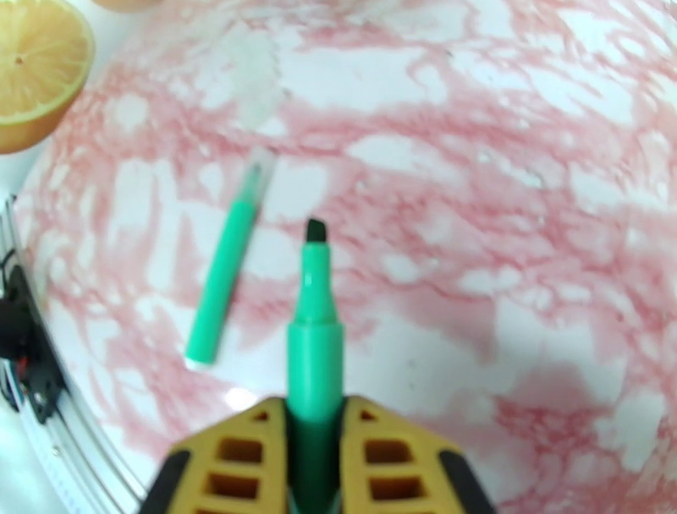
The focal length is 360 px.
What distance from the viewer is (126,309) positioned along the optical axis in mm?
215

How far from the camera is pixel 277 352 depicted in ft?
0.563

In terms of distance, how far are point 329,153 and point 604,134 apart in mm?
174

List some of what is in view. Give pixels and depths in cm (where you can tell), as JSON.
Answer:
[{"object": "green pen", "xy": [316, 305], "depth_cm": 8.4}, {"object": "clear cap", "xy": [258, 166]}]

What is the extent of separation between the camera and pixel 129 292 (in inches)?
8.64

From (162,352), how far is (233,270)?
0.072m

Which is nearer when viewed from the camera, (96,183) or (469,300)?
(469,300)

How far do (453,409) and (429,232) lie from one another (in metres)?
0.086

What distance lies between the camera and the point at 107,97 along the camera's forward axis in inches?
13.53

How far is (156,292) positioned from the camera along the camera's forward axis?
0.211 meters

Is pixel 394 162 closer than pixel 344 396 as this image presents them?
No

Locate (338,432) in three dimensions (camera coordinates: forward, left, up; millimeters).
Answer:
(76, -5, -45)

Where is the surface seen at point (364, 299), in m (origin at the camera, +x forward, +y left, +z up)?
(0.167, -0.021, -0.026)

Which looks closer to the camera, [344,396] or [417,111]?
[344,396]

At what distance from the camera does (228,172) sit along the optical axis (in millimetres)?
223

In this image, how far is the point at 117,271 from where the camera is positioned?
0.757 feet

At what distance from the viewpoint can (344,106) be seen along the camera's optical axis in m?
0.211

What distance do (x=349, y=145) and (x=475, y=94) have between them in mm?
85
